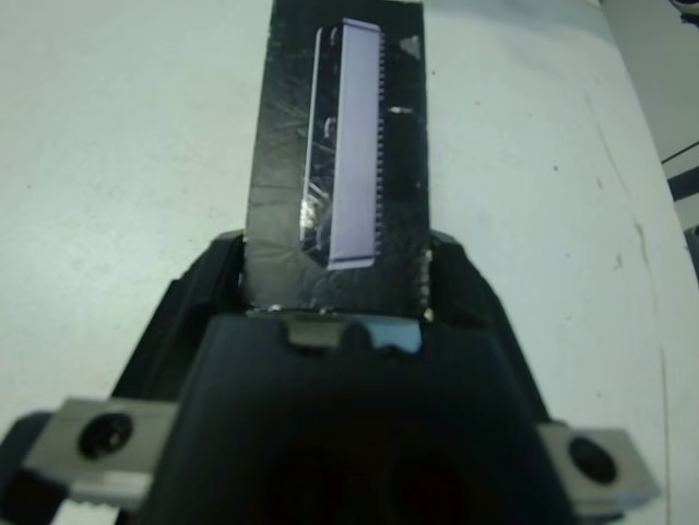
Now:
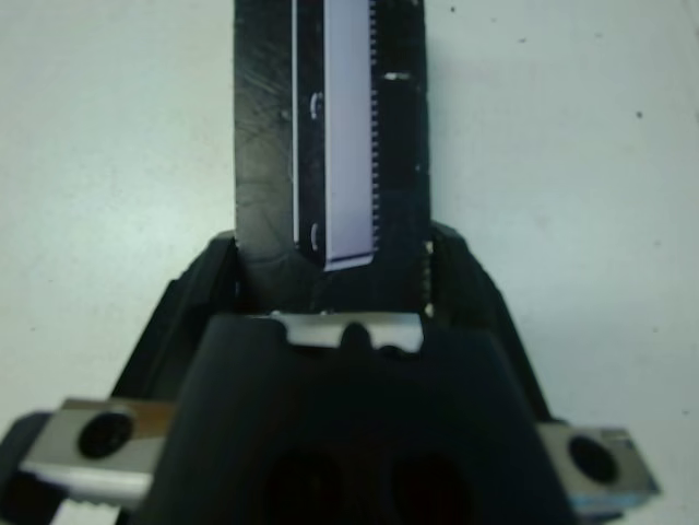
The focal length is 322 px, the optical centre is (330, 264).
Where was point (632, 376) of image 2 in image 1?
[547, 354]
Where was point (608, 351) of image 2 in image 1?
[528, 328]
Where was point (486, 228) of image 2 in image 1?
[441, 215]
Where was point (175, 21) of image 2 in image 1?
[245, 29]
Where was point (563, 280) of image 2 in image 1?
[494, 266]
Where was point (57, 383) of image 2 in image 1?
[55, 233]
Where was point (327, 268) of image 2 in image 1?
moved
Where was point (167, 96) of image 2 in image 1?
[226, 68]
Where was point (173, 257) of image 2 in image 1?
[197, 167]
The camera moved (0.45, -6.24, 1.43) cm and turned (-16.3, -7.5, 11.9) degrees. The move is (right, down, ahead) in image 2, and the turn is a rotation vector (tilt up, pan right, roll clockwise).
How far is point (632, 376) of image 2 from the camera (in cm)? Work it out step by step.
In image 1: (547, 354)
Lens distortion: small
Corrected for the turn = (547, 354) rotated by (16.3, 7.5, -11.9) degrees = (615, 210)
Parallax in y = 210 - 376 = -166 px
Pixels from centre = 210 - 264 = -54 px
Depth = (focal length * move down - pixels from centre * move ahead) / parallax = (322 * (-6.24) - (-54) * 1.43) / (-166) = (-2009.28 - (-77.22)) / (-166) = -1932.06 / (-166) = 11.6 cm
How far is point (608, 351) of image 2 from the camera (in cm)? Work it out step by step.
In image 1: (528, 328)
Lens distortion: small
Corrected for the turn = (528, 328) rotated by (16.3, 7.5, -11.9) degrees = (592, 187)
Parallax in y = 187 - 351 = -164 px
Pixels from centre = 187 - 264 = -77 px
Depth = (focal length * move down - pixels from centre * move ahead) / parallax = (322 * (-6.24) - (-77) * 1.43) / (-164) = (-2009.28 - (-110.11)) / (-164) = -1899.17 / (-164) = 11.6 cm
